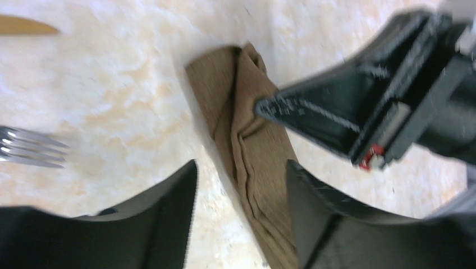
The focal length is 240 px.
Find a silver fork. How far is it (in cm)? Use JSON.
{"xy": [27, 148], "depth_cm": 17.1}
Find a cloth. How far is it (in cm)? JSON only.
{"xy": [230, 82], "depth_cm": 22.1}
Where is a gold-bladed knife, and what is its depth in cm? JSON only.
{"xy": [15, 25], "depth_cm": 16.4}
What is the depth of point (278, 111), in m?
0.189
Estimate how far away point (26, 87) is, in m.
0.171
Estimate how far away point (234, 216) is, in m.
0.257
